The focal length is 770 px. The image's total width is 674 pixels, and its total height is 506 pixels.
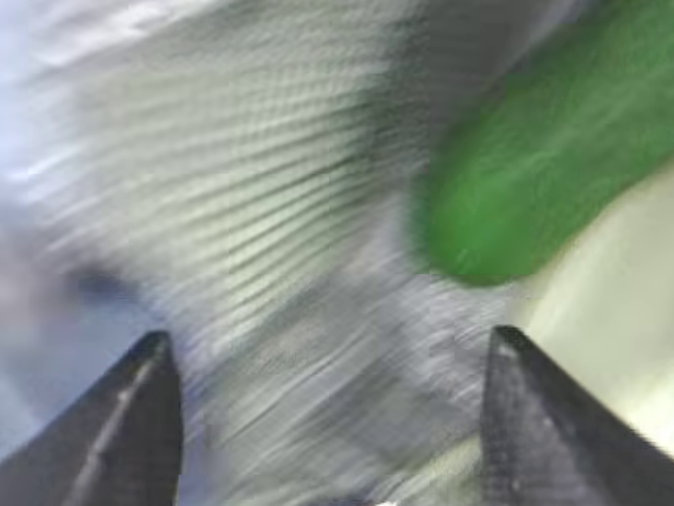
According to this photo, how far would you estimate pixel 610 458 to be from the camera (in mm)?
83

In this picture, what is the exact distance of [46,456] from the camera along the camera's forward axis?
84 mm

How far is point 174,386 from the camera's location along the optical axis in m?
0.115

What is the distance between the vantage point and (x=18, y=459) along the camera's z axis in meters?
0.083

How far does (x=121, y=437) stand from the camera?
0.091 meters

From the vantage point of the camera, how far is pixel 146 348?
4.33 inches

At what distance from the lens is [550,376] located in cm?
9.9

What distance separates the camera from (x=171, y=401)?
0.368ft

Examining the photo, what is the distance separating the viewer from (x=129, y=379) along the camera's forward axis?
0.099 metres
